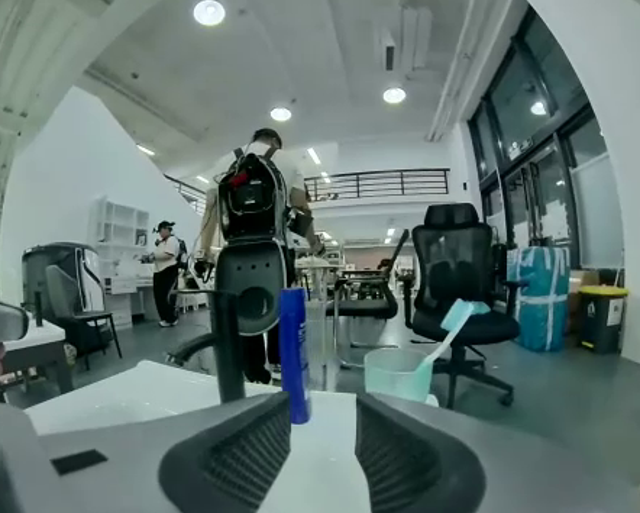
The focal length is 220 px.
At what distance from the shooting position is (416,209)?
5354 millimetres

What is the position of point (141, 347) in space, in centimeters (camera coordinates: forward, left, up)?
(174.6, 183.2, -86.2)

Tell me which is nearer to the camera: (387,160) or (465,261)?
(465,261)

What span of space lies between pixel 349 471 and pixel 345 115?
689.0 centimetres

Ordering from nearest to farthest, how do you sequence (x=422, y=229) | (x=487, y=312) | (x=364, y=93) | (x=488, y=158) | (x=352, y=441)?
1. (x=352, y=441)
2. (x=487, y=312)
3. (x=422, y=229)
4. (x=488, y=158)
5. (x=364, y=93)

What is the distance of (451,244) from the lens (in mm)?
1234

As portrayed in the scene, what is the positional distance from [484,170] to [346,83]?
3.762 meters

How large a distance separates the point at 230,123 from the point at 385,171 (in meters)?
4.649

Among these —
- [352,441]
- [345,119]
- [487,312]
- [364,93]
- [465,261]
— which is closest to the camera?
[352,441]

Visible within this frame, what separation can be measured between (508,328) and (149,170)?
502.3 centimetres

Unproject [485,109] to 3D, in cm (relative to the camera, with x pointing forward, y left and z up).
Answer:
(346.3, -333.4, 313.7)

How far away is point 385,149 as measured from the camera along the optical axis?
19.189 ft

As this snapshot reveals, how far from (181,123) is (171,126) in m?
0.316

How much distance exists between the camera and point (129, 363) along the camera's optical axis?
134.8 cm

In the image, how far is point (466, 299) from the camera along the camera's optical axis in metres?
1.100

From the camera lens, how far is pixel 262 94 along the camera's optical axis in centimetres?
496.9

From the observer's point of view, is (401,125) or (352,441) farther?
(401,125)

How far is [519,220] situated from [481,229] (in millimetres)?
2931

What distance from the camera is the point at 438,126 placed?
4.892 m

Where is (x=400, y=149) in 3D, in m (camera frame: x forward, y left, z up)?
(5.738, -2.227, 3.046)

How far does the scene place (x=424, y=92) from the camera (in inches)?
175.12

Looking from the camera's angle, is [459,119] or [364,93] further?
[364,93]

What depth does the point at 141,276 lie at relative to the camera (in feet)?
9.586
